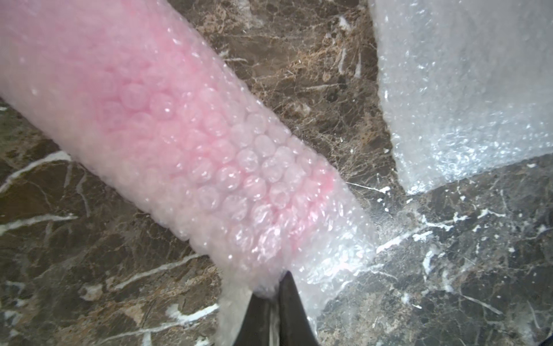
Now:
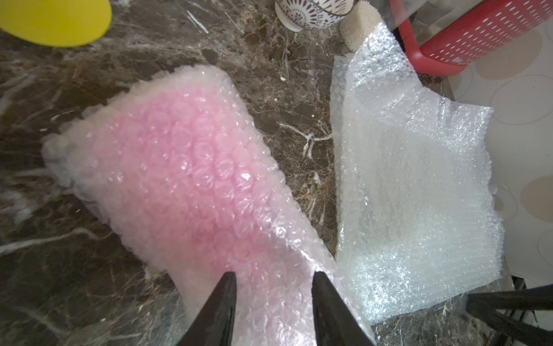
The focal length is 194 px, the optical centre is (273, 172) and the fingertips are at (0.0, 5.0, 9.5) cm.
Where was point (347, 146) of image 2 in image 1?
out of view
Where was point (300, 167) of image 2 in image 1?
[317, 16]
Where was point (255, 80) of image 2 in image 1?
out of view
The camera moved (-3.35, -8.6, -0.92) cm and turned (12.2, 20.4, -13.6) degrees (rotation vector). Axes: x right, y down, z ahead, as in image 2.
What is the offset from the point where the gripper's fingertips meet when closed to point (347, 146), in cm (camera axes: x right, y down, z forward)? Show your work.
Match in image 1: out of view, so can't triangulate
Estimated depth ≈ 24.9 cm
Right of the camera ≈ 9.4 cm
Down from the camera ≈ -3.2 cm
Offset = (right, down, depth) − fingertips = (9.4, -3.2, 24.9) − (0.0, 5.0, 9.5) = (9.4, -8.2, 15.4) cm
Would closing now pinch that exact spot? no
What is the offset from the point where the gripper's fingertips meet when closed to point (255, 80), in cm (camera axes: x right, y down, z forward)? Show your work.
Match in image 1: out of view, so can't triangulate
Estimated depth ≈ 21.8 cm
Right of the camera ≈ -2.1 cm
Down from the camera ≈ -9.7 cm
Offset = (right, down, depth) − fingertips = (-2.1, -9.7, 21.8) − (0.0, 5.0, 9.5) = (-2.1, -14.7, 12.3) cm
Would closing now pinch that exact spot? no
